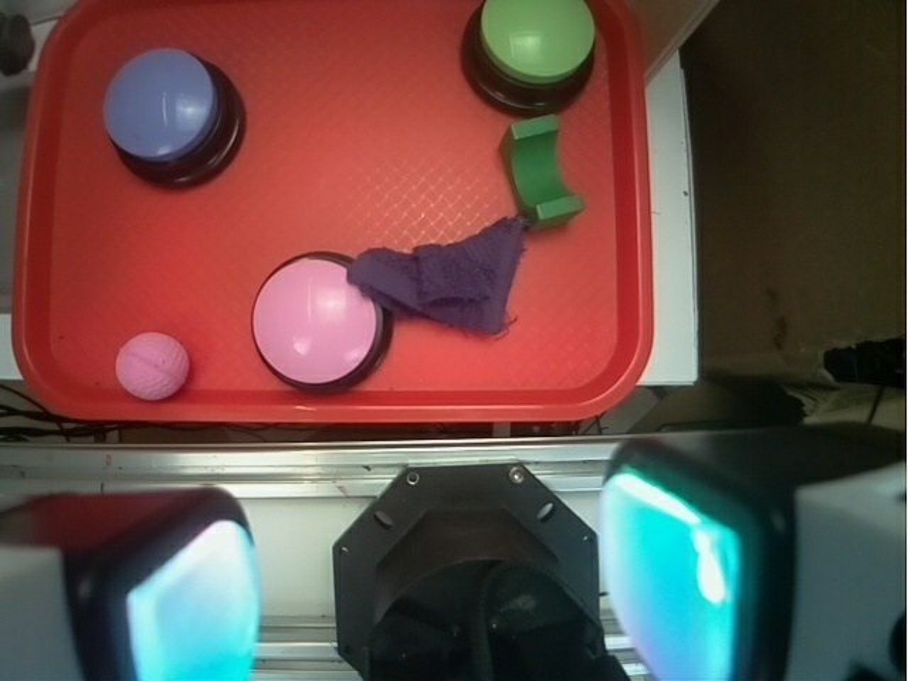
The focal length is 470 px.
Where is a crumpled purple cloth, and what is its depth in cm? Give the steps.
Location: (447, 275)
Edges: (372, 249), (513, 278)
Span in pixels = √((513 - 372)² + (278 - 249)²) = 144 px
Actual span ≈ 8.6 cm
Depth = focal length × actual span / span in pixels = 470 × 8.6 / 144 = 28.1 cm
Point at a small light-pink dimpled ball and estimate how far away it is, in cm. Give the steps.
Location: (153, 368)
Edges: (115, 366), (189, 366)
Span in pixels = 189 - 115 = 74 px
Actual span ≈ 4.1 cm
Depth = focal length × actual span / span in pixels = 470 × 4.1 / 74 = 26.0 cm
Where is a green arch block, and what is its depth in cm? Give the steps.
Location: (539, 166)
Edges: (525, 121), (556, 224)
Span in pixels = √((556 - 525)² + (224 - 121)²) = 108 px
Actual span ≈ 6.2 cm
Depth = focal length × actual span / span in pixels = 470 × 6.2 / 108 = 27.0 cm
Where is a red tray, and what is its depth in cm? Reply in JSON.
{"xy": [356, 155], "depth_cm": 28.8}
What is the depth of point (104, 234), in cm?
28.6
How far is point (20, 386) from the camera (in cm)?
28.8
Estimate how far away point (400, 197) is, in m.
0.288
